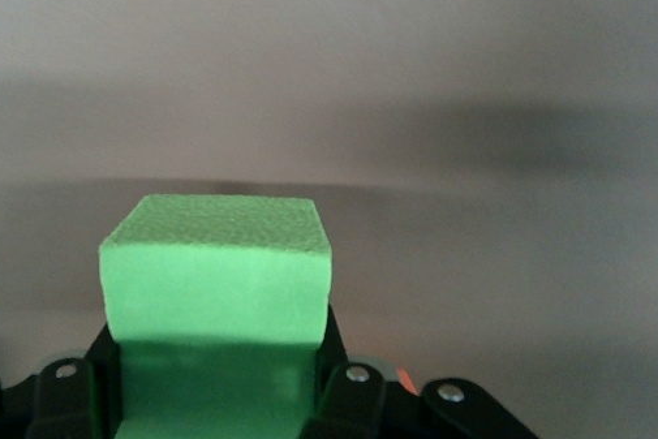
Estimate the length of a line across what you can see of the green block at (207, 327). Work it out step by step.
Real size ~ 5.4 cm
Endpoints: (110, 327), (325, 327)
Size in pixels = 325 - 110 = 215 px
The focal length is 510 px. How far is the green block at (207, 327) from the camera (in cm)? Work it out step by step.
Depth = focal length * real size / size in pixels = 510 * 5.4 / 215 = 12.8 cm
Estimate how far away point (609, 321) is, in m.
0.258
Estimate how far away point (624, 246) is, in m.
0.250
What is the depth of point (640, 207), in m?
0.245
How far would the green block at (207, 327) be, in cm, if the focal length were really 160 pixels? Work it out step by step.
Depth = focal length * real size / size in pixels = 160 * 5.4 / 215 = 4.0 cm
